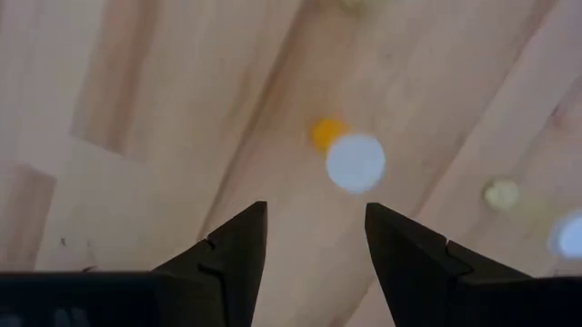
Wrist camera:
Need the farther of pixel (280, 62) and pixel (393, 224) from the camera.
A) pixel (393, 224)
B) pixel (280, 62)
B
For my depth test, please say which of pixel (61, 40) and pixel (392, 179) is the farther object.
A) pixel (392, 179)
B) pixel (61, 40)
A
How far is pixel (316, 287) from where the picture was taken?
A) 236 millimeters
B) 403 millimeters
C) 138 millimeters
A
What depth would a depth sensor at the camera report for pixel (151, 59)?
A) 166 millimeters
B) 362 millimeters
A
Estimate the camera's range to pixel (271, 90).
A) 42 millimeters
B) 87 millimeters
C) 182 millimeters
C
